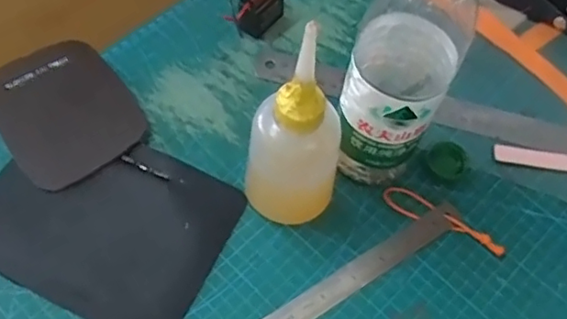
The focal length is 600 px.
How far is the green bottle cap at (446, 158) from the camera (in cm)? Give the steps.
Edges: (425, 159), (467, 159)
Physical size ≈ 3.2 cm
Size in the image = 467 - 425 = 42 px
Depth = focal length * physical size / size in the image = 600 * 3.2 / 42 = 45.7 cm
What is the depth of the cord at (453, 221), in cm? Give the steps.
Edges: (383, 191), (505, 252)
Physical size ≈ 10.0 cm
Size in the image = sqrt((505 - 383)^2 + (252 - 191)^2) = 136 px
Depth = focal length * physical size / size in the image = 600 * 10.0 / 136 = 44.1 cm
